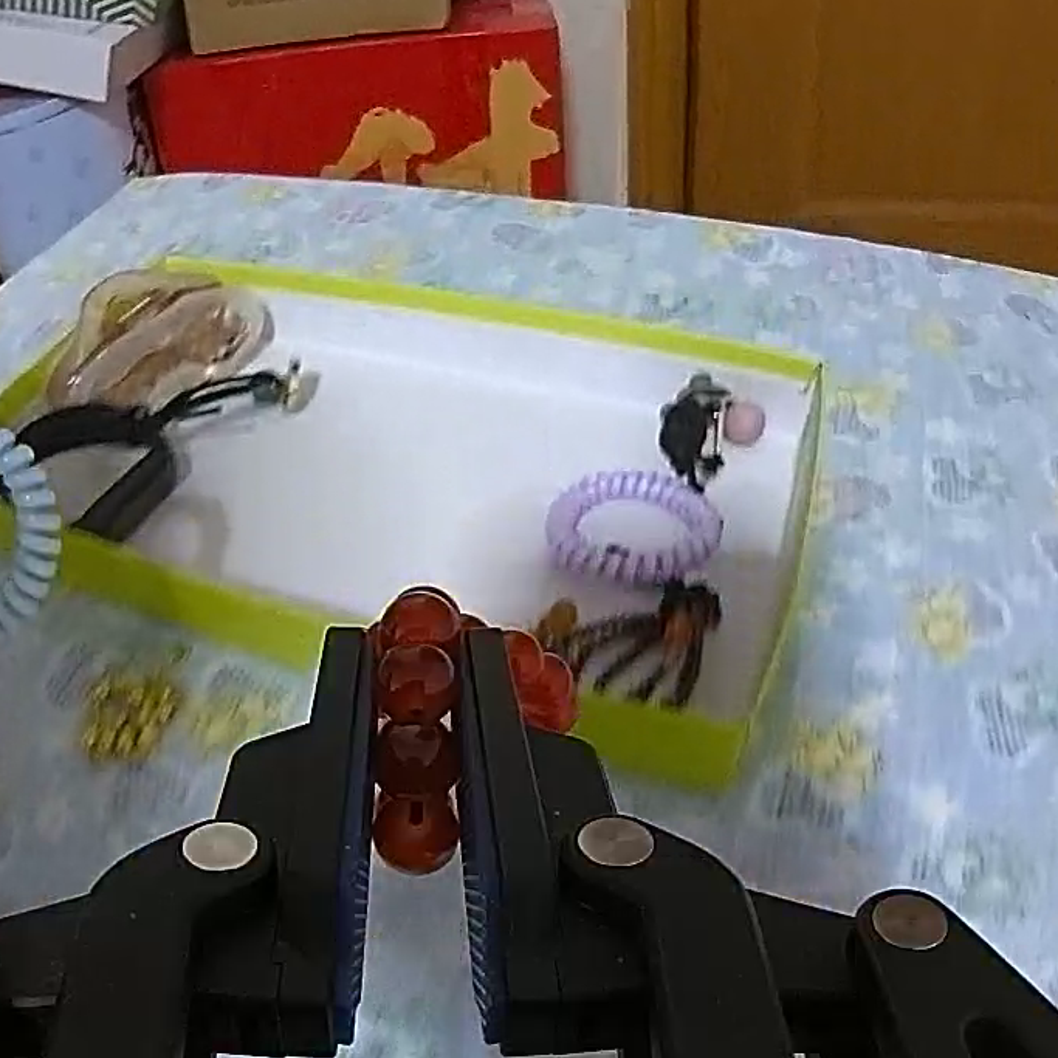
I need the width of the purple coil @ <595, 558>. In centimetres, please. The width across the purple coil @ <595, 558> works out to 5 centimetres.
